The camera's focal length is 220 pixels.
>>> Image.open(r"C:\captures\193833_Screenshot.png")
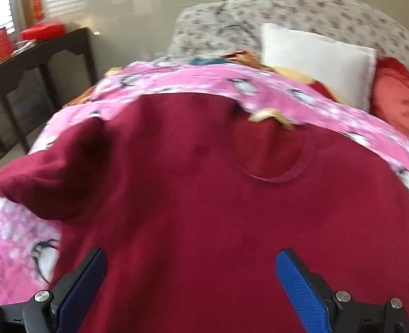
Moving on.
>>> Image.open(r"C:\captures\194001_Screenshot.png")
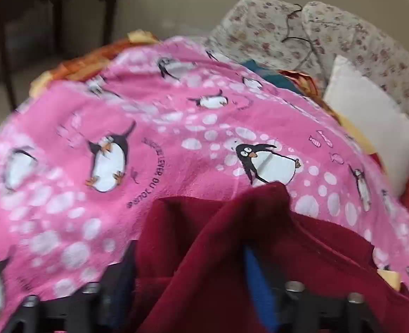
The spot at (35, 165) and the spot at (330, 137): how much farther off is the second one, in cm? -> The camera's distance to the spot at (330, 137) is greater than its distance to the spot at (35, 165) by 4.6 cm.
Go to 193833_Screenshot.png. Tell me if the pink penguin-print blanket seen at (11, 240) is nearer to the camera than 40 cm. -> yes
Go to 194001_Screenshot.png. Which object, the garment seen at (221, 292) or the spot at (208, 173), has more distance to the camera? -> Between the garment seen at (221, 292) and the spot at (208, 173), the one lying at greater depth is the spot at (208, 173).
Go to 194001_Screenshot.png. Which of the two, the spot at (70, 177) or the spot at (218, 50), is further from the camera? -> Between the spot at (70, 177) and the spot at (218, 50), the object deeper in the scene is the spot at (218, 50).
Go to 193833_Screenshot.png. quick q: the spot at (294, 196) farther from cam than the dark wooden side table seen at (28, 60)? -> no
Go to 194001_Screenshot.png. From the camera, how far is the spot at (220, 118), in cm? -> The spot at (220, 118) is at a depth of 19.1 cm.
